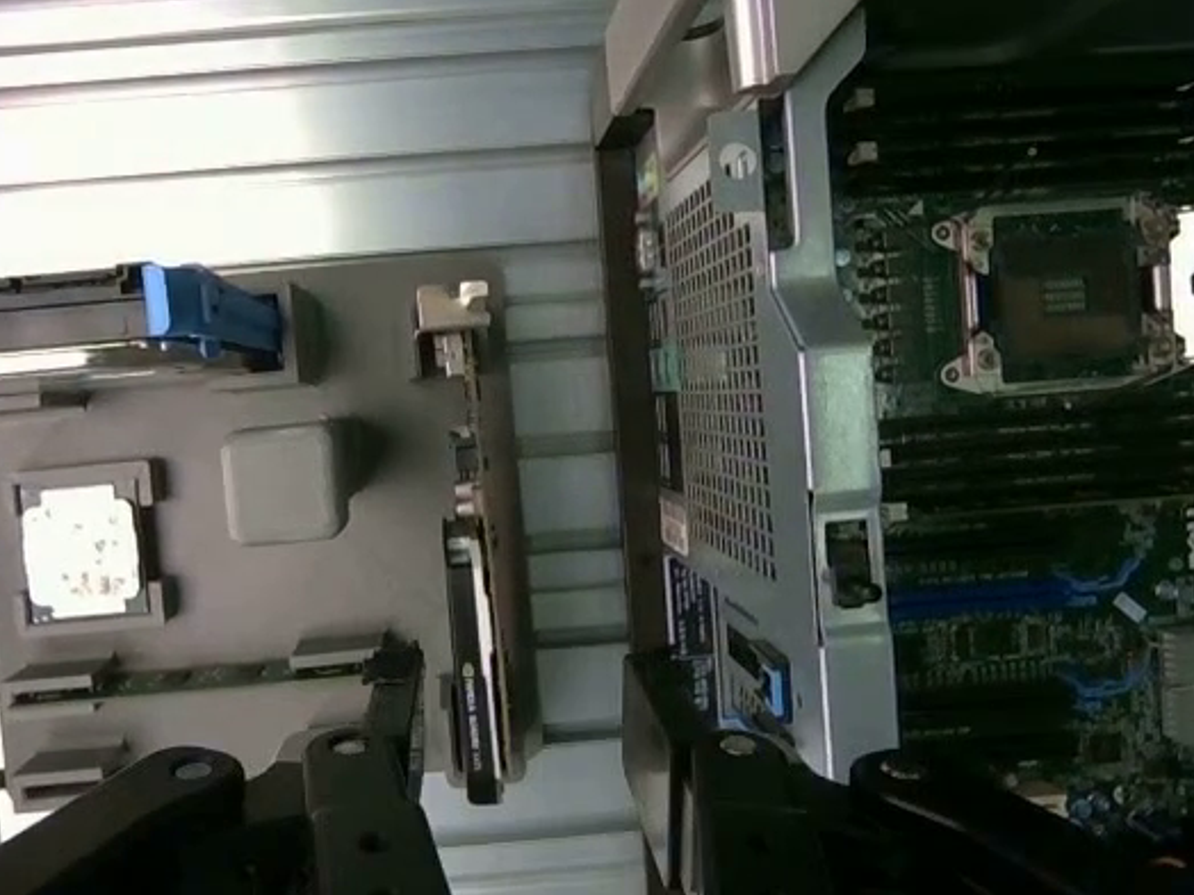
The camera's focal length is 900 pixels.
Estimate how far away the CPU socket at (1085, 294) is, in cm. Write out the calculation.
Real size: about 8.2 cm
Endpoints: (962, 302), (1169, 289)
Size in pixels = sqrt((1169 - 962)^2 + (302 - 289)^2) = 207 px
Depth = focal length * real size / size in pixels = 900 * 8.2 / 207 = 35.7 cm
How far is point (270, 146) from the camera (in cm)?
36.5
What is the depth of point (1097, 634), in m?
0.354
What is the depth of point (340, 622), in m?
0.362
